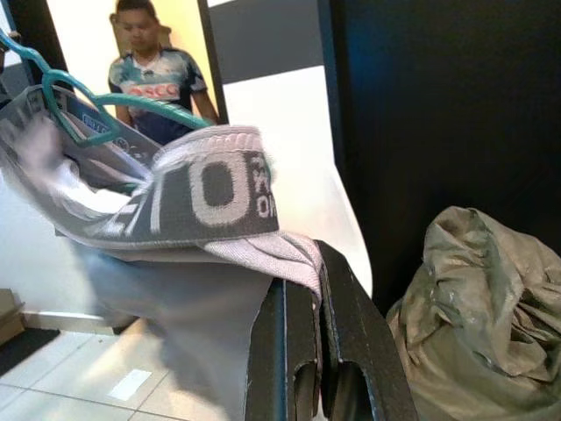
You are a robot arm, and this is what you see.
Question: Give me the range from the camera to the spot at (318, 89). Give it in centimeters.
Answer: Roughly 104 cm from the viewpoint.

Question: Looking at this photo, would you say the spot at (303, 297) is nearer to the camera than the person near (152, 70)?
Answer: yes

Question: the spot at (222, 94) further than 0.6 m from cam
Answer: yes

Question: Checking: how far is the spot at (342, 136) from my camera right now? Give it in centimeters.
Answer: The spot at (342, 136) sits about 106 cm away.

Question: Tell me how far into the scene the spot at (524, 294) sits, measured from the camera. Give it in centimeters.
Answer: It's about 81 cm away.

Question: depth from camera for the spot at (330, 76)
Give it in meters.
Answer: Roughly 1.02 m.

